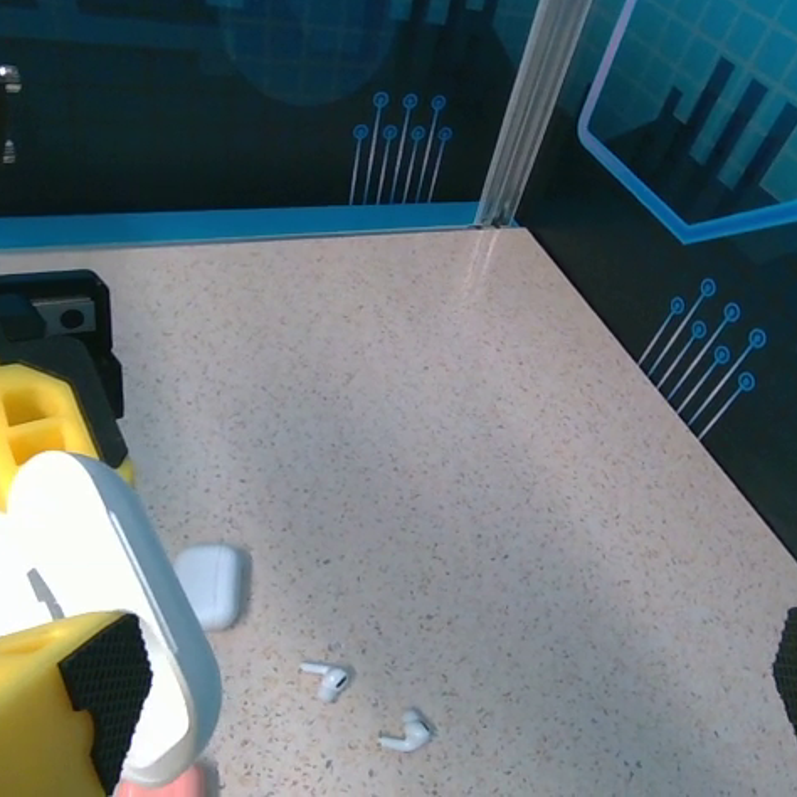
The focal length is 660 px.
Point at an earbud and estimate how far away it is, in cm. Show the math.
Location: (417, 730)
Edge pixels: (390, 751), (425, 720)
Apparent size = √((425 − 390)² + (751 − 720)²) = 47 px
Real size ≈ 2.9 cm
Depth = focal length × real size ÷ apparent size = 660 × 2.9 ÷ 47 = 40.7 cm
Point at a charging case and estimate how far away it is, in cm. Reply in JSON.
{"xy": [73, 548], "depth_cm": 11.2}
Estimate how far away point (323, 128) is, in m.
0.750
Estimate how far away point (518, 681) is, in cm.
45.9
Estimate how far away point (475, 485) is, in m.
0.569
